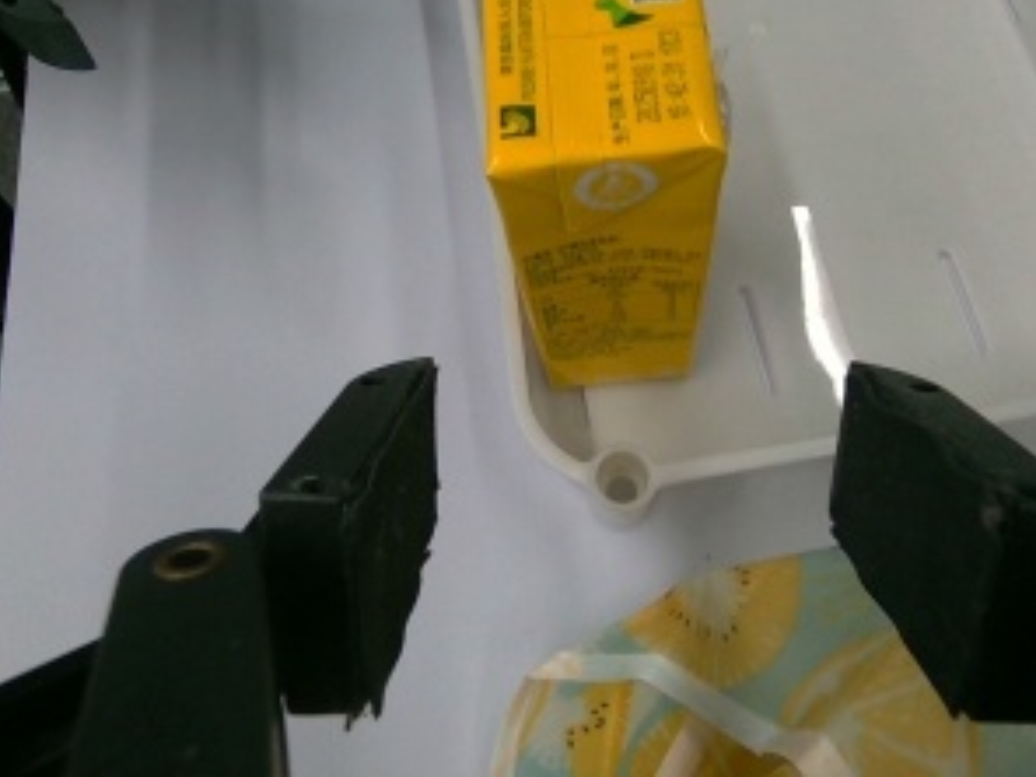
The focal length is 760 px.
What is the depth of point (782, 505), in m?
0.212
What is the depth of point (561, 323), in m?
0.183
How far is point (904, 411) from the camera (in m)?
0.085
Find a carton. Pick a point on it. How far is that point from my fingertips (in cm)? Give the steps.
Where the fingertips would meet: at (622, 401), depth ≈ 11.2 cm
Carton: at (603, 162), depth ≈ 12.8 cm
Ahead = object depth - fingertip depth = 12.8 - 11.2 = 1.6 cm
Right of the fingertips ≈ -0.2 cm
Down from the fingertips ≈ -3.9 cm
Total distance = √(ahead² + right² + down²) = √(1.6² + (-0.2)² + (-3.9)²) = 4.2 cm
